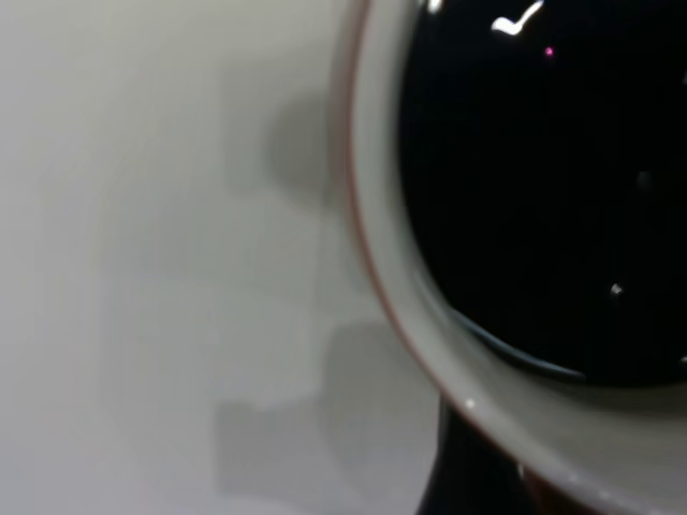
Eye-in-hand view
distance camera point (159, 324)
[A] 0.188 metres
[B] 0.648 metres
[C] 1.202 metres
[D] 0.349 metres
[A]

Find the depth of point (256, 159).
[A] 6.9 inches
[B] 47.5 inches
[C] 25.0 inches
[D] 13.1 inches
[A]

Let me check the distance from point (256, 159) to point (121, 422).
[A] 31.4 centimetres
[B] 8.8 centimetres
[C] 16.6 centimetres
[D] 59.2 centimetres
[B]

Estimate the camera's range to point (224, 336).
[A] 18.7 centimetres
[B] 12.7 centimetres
[A]

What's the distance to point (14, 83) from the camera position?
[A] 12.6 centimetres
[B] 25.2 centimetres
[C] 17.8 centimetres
[C]

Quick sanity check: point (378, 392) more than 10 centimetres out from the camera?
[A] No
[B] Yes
[B]

